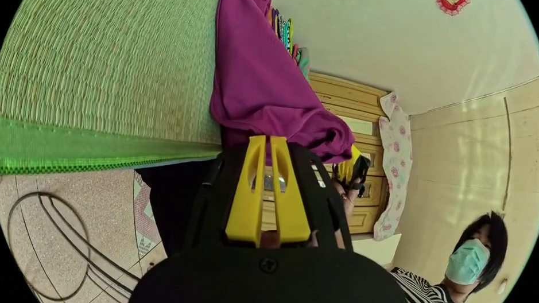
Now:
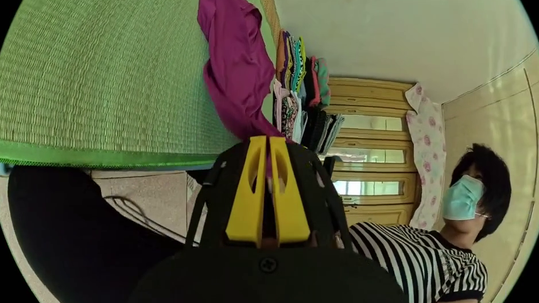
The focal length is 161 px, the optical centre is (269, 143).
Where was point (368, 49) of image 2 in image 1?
[355, 48]
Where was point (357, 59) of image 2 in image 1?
[340, 57]
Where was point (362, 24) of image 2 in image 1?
[357, 21]
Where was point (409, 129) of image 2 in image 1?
[380, 134]
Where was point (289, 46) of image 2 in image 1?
[277, 25]
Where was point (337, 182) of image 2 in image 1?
hidden
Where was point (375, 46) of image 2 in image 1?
[362, 47]
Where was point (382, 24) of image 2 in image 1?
[376, 26]
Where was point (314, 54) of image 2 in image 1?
[297, 42]
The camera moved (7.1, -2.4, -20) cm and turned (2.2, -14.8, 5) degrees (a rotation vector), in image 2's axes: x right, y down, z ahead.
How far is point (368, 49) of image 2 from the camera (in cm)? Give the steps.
In image 1: (355, 48)
Lens distortion: too large to triangulate
Depth by eye ≈ 130.3 cm
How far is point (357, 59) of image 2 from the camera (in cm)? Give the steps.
In image 1: (340, 57)
Lens distortion: too large to triangulate
Depth by eye ≈ 153.3 cm
